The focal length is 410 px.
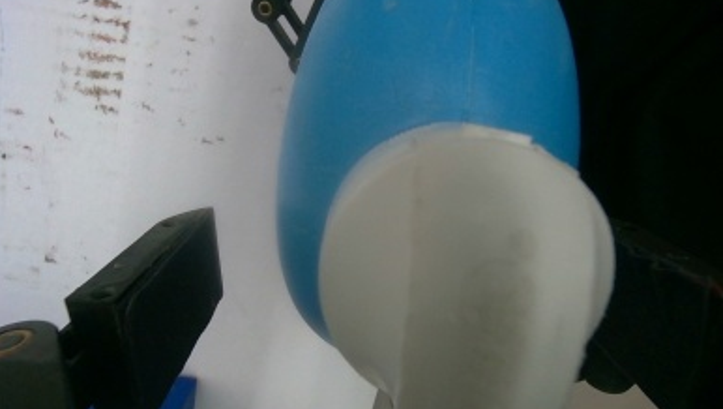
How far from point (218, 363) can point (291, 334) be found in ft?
0.20

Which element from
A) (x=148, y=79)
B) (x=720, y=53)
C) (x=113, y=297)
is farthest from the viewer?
(x=720, y=53)

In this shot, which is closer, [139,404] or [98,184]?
[139,404]

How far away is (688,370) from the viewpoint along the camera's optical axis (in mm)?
67

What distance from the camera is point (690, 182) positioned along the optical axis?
322 millimetres

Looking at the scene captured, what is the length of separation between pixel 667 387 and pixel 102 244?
1.049 feet

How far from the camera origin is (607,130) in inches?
13.89

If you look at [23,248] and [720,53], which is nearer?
[23,248]

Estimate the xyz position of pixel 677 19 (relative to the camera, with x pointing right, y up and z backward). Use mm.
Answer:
(249, 146, -326)

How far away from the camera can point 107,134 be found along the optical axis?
268 mm

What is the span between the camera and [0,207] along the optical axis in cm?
27.3

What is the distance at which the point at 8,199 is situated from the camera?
27.2cm

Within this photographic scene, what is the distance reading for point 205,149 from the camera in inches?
10.86

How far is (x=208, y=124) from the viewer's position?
27.3cm

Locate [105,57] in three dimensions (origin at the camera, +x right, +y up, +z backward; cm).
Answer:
(-16.8, 9.7, -25.8)

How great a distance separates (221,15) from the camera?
259mm

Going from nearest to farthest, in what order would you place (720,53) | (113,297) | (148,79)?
(113,297)
(148,79)
(720,53)

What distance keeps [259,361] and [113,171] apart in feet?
0.58

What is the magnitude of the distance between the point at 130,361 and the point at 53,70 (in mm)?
281

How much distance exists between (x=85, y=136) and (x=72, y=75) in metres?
0.04

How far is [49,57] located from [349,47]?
11.08 inches

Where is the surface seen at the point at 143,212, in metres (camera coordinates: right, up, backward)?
(-0.155, -0.006, -0.281)
